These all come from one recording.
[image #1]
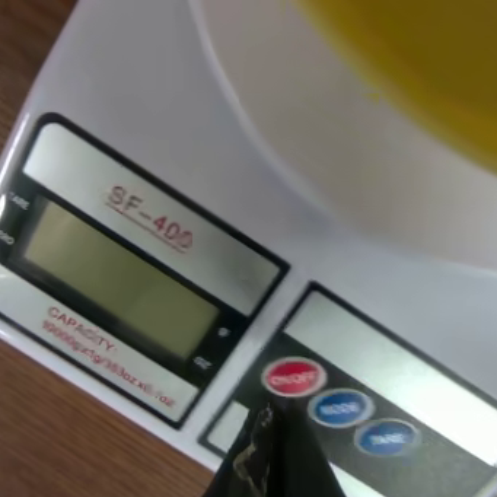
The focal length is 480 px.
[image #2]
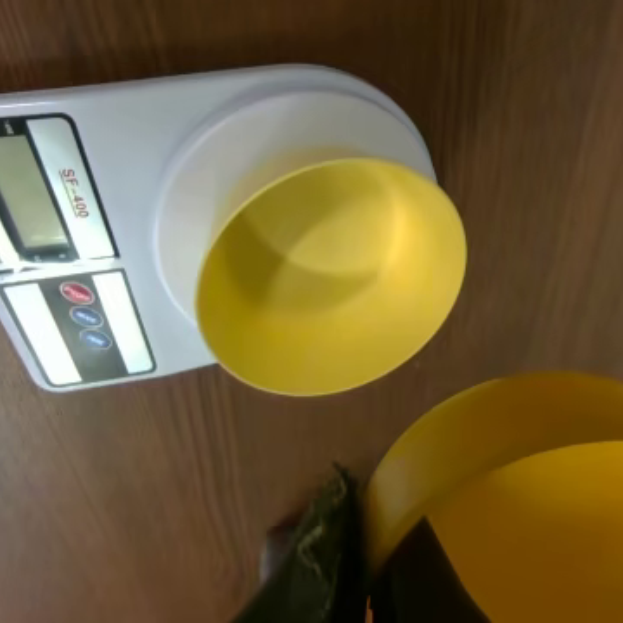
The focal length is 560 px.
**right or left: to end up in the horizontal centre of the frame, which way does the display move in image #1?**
right

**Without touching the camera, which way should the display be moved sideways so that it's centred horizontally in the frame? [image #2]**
right

